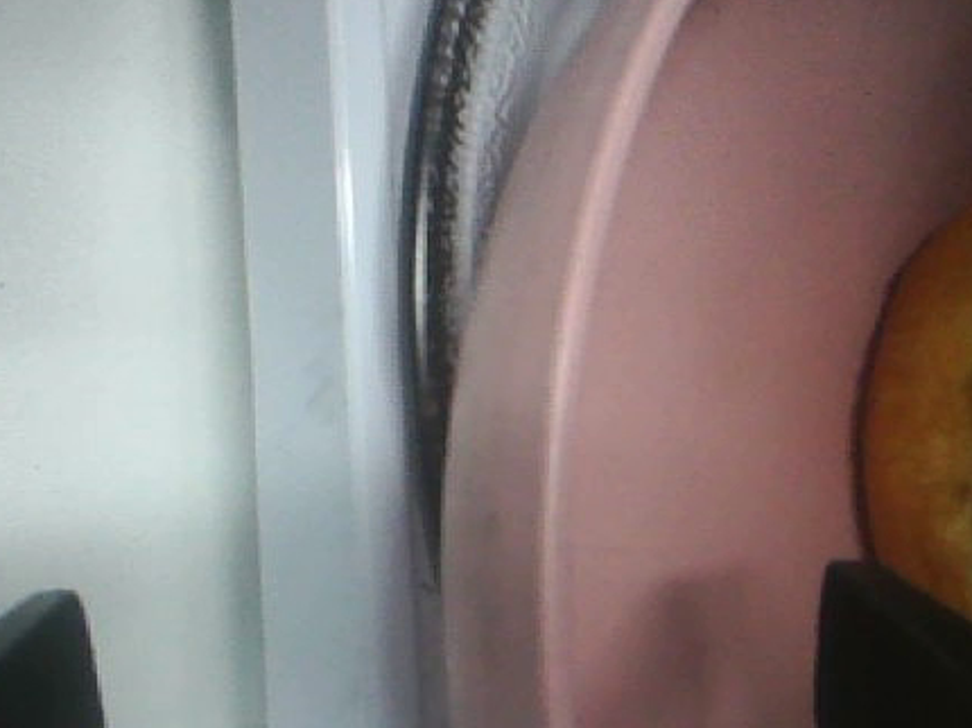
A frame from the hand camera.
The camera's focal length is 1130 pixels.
**Can you confirm the jaws are lined up with the pink plate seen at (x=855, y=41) to within 4 cm? True or false?**
False.

**Along the approach axis only, how far from the fingertips to the pink plate? Round it.**
7 cm.

